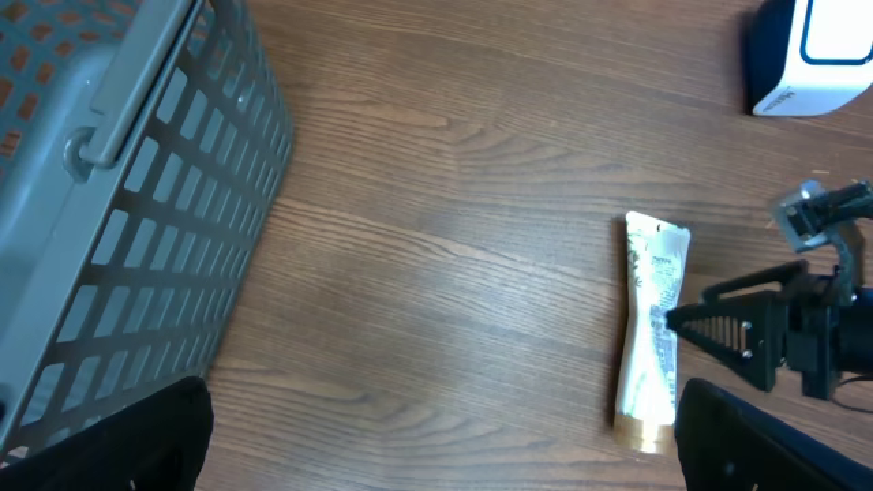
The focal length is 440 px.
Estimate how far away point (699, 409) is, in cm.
8.2
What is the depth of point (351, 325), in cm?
43.1
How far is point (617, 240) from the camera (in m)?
0.447
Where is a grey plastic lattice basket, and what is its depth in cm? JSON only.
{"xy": [146, 120], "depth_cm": 19.0}
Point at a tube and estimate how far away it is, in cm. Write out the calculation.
Position in the image: (659, 240)
Endpoints: (644, 452), (658, 219)
Span in pixels = √((658 - 644)² + (452 - 219)²) = 233 px
Real span ≈ 21.5 cm
Distance = focal length · real span / span in pixels = 440 · 21.5 / 233 = 40.6 cm
